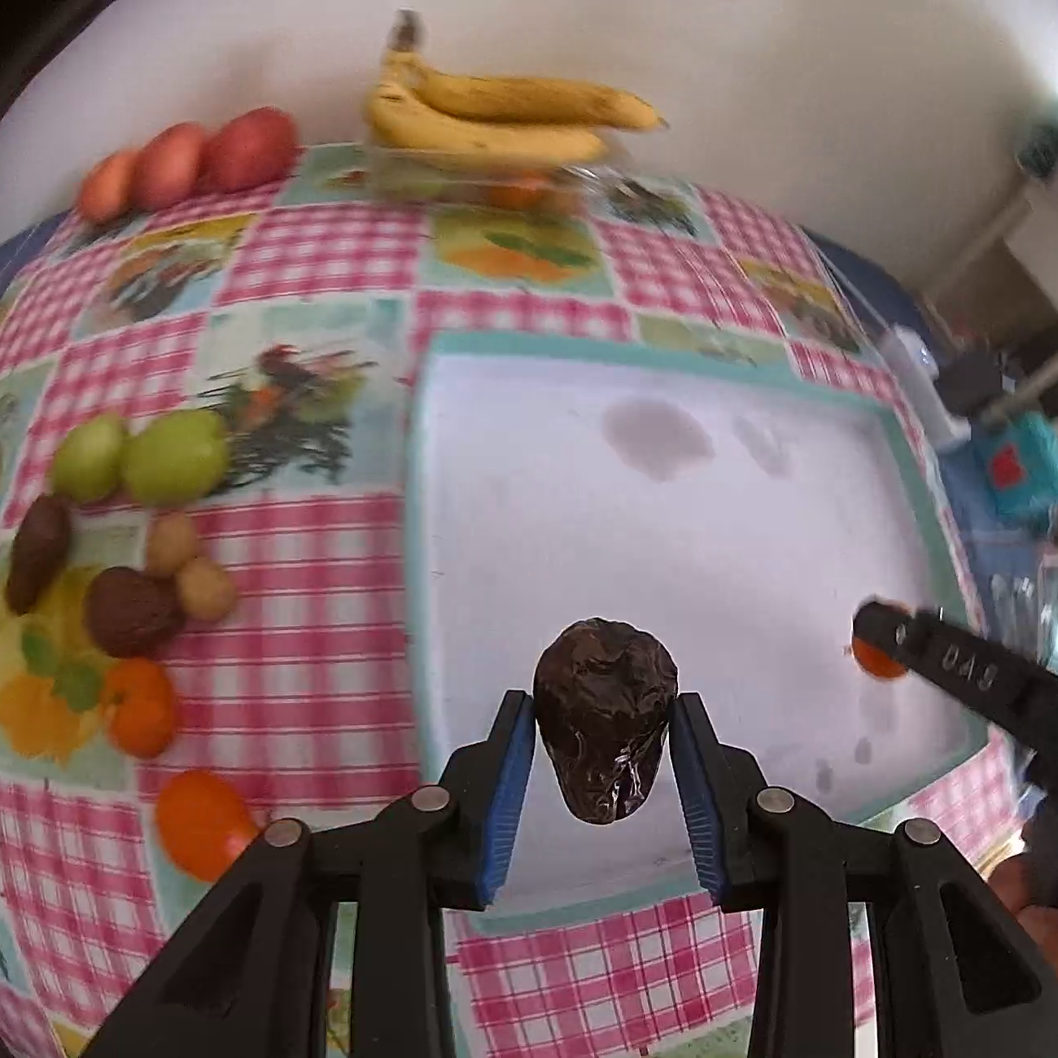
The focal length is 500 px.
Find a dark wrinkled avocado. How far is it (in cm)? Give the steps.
Position in the image: (608, 681)
Edge pixels: (534, 704), (663, 737)
Apparent size = sqrt((663 - 534)**2 + (737 - 704)**2) = 133 px
True size ~ 3.1 cm
Distance = focal length * true size / apparent size = 500 * 3.1 / 133 = 11.7 cm
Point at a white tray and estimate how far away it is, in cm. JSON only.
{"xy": [720, 509], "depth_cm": 23.4}
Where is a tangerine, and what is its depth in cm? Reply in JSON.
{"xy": [205, 824], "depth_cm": 10.3}
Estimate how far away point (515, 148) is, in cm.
22.1
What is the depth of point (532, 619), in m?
0.187
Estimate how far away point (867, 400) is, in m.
0.272
